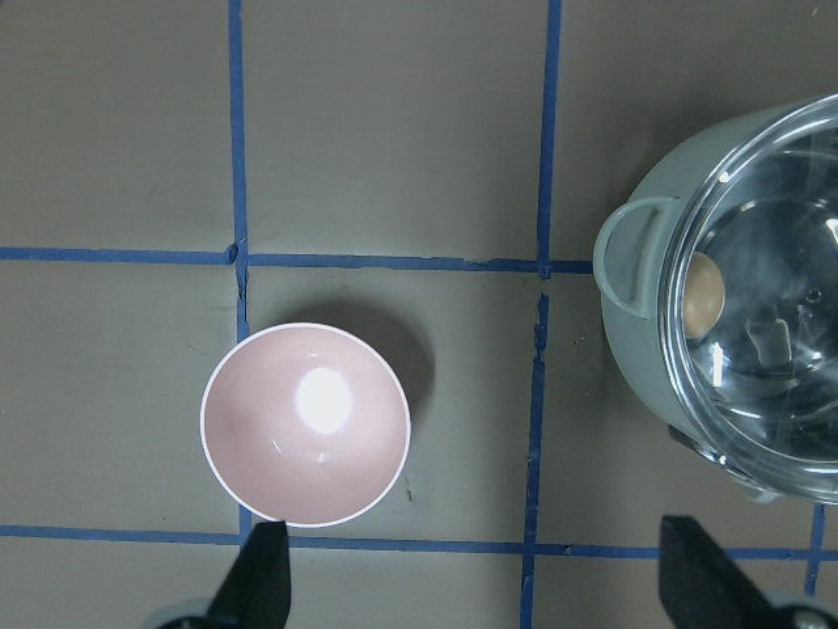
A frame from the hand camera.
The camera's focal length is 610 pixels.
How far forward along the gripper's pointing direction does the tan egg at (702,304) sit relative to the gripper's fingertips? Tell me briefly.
The tan egg at (702,304): 248 millimeters.

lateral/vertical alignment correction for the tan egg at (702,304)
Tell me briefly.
You'd go 170 millimeters right and 38 millimeters up.

